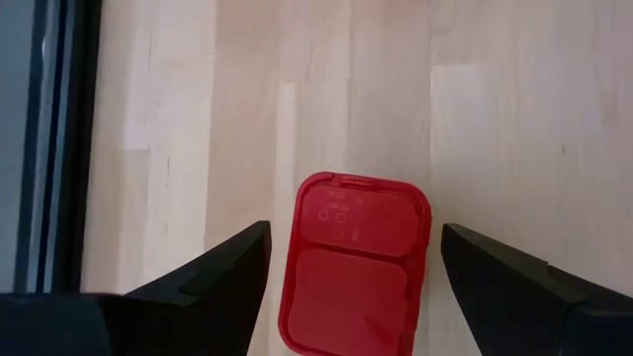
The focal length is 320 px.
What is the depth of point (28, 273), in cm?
22.7
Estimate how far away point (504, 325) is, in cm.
7.4
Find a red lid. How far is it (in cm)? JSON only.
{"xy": [361, 223], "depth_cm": 11.3}
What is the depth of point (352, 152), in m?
0.20
